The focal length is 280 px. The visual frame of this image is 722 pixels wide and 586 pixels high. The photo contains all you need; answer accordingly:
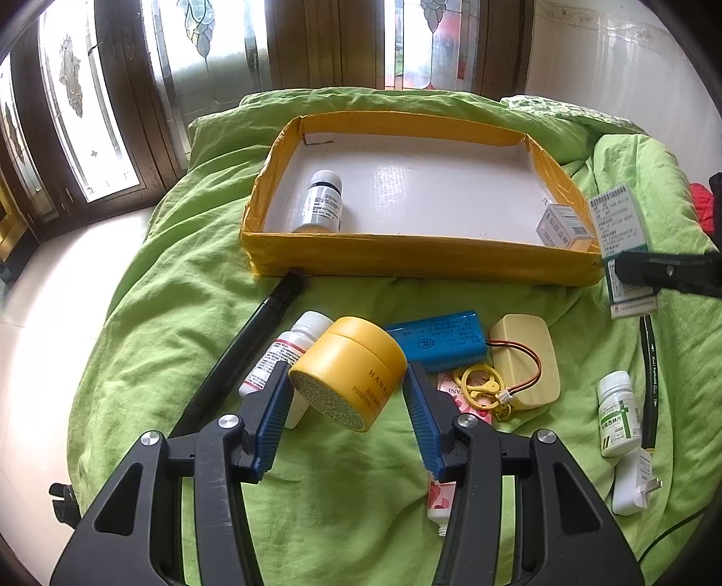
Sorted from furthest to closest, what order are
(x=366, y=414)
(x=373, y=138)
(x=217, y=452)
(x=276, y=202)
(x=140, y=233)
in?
(x=140, y=233) > (x=373, y=138) > (x=276, y=202) > (x=366, y=414) > (x=217, y=452)

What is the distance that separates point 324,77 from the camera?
77.8 cm

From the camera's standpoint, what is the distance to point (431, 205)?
24.0cm

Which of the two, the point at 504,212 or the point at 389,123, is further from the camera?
the point at 389,123

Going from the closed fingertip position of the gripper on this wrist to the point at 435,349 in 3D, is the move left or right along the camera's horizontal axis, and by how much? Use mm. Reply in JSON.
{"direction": "right", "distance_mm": 51}

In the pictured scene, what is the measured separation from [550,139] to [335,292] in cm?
40.1

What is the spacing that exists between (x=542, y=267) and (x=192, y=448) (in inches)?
8.97

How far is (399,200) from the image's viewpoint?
24.4cm

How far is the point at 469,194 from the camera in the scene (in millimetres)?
250

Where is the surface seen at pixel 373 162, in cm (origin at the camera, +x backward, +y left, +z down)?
(-28.4, -2.9, -14.8)

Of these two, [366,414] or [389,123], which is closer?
[366,414]

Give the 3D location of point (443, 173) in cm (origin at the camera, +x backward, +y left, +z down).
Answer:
(-27.1, -10.6, -13.4)

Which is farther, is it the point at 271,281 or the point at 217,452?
the point at 271,281

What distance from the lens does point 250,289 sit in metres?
0.189

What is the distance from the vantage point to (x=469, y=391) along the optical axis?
0.466ft

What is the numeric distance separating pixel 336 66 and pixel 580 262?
1.009 metres

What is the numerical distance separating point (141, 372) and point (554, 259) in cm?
29.5

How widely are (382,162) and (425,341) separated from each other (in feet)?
0.710

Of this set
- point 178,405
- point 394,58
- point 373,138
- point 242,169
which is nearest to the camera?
point 178,405

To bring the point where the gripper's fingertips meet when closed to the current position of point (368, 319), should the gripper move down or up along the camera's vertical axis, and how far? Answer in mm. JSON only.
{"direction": "up", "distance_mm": 20}

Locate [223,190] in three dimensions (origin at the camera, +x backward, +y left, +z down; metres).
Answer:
(-0.242, 0.123, -0.104)

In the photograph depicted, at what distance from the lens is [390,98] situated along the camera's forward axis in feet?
1.021

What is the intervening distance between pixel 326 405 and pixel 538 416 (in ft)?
0.454

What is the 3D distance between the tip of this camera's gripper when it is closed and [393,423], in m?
0.047

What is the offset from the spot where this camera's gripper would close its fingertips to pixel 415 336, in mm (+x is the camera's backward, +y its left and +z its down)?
(-31, -41, -10)

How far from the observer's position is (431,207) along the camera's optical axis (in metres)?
0.238

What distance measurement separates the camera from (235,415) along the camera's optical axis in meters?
0.077
